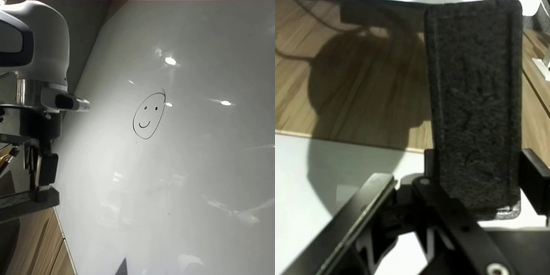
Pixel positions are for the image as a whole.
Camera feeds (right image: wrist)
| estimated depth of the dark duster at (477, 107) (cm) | 15.0 |
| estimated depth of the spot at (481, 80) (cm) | 14.6 |
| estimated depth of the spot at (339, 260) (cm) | 8.1 |
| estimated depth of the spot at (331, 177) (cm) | 38.8 |
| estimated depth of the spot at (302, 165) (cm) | 39.9 |
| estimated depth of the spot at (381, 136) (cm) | 46.8 |
